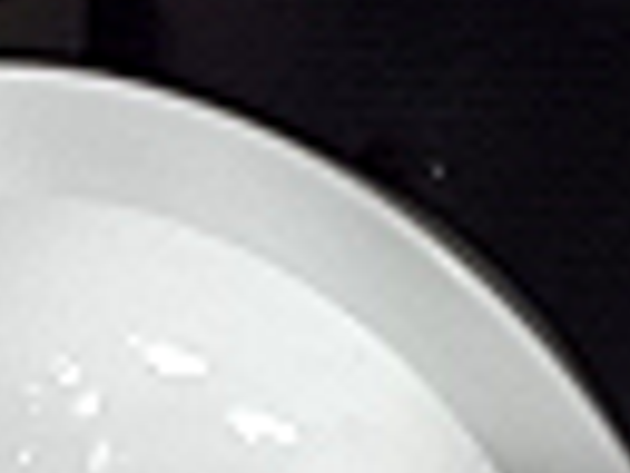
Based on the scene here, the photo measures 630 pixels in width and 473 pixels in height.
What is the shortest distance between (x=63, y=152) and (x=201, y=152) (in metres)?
0.024

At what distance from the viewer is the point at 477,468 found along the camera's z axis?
0.510 feet

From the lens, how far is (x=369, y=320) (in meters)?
0.156

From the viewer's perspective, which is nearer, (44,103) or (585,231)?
(44,103)

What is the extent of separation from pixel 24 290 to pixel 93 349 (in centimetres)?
1.6

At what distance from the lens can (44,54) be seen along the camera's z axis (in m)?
0.636

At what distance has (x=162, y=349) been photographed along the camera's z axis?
0.173 meters

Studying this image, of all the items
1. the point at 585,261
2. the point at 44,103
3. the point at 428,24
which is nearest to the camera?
the point at 44,103

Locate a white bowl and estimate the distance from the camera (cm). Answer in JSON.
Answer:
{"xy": [132, 468], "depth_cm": 17.3}

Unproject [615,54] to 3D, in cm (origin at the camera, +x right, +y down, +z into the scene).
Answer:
(14.4, -8.8, 41.7)

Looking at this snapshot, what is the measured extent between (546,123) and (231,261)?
0.297m

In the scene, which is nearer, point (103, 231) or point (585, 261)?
point (103, 231)

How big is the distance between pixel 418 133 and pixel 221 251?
31.4cm

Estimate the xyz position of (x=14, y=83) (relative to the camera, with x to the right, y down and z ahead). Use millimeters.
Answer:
(-49, -25, 161)

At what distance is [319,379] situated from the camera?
169mm

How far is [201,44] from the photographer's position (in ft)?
2.050

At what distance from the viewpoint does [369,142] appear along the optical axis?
18.94 inches

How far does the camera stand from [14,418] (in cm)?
17.5
